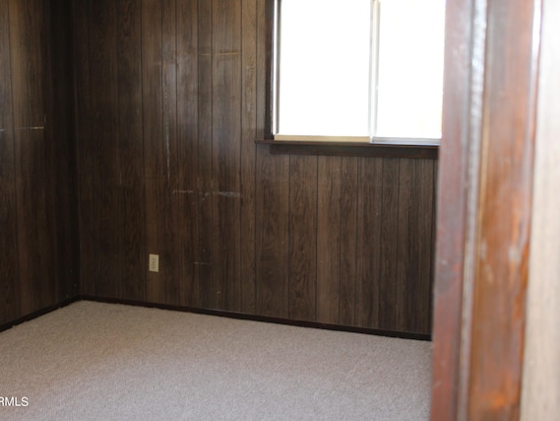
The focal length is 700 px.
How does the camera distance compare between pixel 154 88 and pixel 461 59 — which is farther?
pixel 154 88

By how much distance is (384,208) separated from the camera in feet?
12.7

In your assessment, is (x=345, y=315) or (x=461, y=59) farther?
(x=345, y=315)

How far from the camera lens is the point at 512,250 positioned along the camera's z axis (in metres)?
0.53

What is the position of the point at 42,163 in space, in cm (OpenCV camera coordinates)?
(-143, -29, 418)

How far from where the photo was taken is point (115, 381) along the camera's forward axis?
3.22 metres

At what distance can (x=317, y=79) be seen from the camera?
389 centimetres

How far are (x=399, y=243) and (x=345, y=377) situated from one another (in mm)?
878

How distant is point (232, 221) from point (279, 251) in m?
0.34

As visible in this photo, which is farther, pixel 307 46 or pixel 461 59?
pixel 307 46

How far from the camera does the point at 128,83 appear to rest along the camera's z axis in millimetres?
4291

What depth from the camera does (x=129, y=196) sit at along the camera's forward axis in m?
4.40

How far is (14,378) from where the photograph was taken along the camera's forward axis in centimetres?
322

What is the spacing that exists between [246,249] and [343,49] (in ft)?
4.25

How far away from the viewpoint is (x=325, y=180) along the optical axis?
156 inches

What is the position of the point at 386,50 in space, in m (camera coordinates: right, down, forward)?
(0.57, -0.85, 3.73)

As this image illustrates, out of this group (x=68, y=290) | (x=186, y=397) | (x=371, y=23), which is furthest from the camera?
(x=68, y=290)

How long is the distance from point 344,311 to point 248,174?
3.21 ft

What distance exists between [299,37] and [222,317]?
172 cm

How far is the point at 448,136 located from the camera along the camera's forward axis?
0.54 m

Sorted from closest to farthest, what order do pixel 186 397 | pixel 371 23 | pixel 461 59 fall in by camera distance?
pixel 461 59, pixel 186 397, pixel 371 23

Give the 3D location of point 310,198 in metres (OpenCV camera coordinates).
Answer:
(0.18, -0.07, 4.01)

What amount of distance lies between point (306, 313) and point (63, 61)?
84.8 inches
